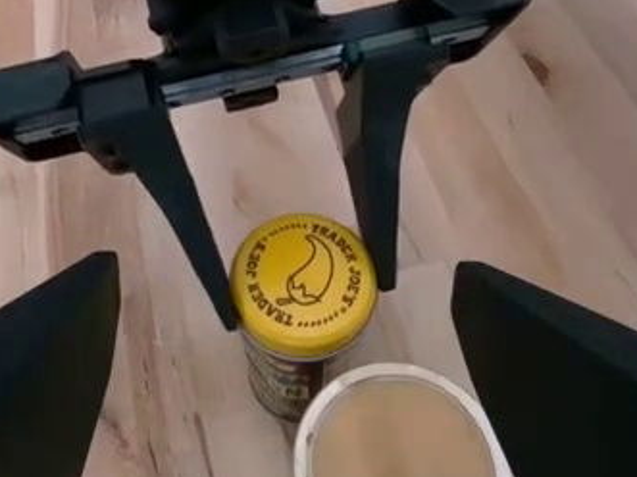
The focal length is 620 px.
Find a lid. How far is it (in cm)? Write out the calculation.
Position in the image: (303, 270)
Opposite edges: (231, 286), (376, 286)
Span in the image = 376 - 231 = 145 px
Real span ~ 4.7 cm
Distance from the camera = focal length * real span / span in the image = 620 * 4.7 / 145 = 20.1 cm
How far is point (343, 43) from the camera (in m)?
0.198
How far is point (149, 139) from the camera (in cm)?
19.2
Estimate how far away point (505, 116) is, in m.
0.368
